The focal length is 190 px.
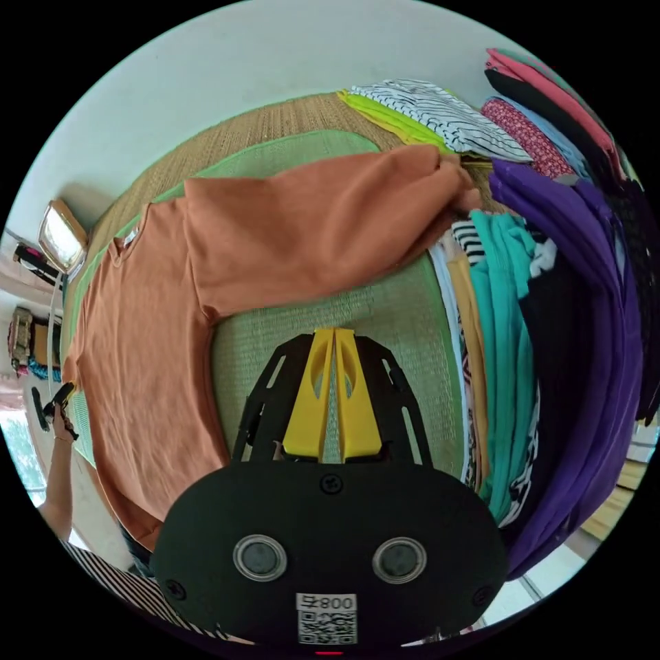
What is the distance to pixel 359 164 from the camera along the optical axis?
0.21 metres

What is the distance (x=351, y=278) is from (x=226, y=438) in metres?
0.25

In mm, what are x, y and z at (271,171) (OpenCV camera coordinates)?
(-103, -274, 247)

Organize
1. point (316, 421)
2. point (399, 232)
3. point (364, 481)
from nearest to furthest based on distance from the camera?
point (364, 481) < point (316, 421) < point (399, 232)

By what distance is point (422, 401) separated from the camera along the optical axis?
0.19 metres

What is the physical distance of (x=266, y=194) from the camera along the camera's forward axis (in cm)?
22.5

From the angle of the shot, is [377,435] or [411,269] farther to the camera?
[411,269]

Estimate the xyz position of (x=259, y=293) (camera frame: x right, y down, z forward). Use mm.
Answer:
(-83, -47, 207)

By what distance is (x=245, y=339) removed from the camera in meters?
0.22

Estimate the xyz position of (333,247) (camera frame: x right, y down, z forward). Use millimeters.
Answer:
(1, -97, 202)

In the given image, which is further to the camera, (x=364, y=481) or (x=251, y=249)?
(x=251, y=249)

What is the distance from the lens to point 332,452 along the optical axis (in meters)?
0.19

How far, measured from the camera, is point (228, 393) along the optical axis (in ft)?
0.69

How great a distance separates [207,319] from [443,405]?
0.987ft

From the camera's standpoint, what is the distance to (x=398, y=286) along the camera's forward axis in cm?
20.5

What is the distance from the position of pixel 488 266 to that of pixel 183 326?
1.181 feet

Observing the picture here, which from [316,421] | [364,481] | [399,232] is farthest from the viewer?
[399,232]

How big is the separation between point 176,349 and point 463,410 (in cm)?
38.1

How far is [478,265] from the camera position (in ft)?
0.42

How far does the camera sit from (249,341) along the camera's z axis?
0.21 m

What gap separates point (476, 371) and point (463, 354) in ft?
0.08

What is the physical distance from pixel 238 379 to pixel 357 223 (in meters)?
0.23

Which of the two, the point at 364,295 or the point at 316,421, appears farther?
the point at 364,295
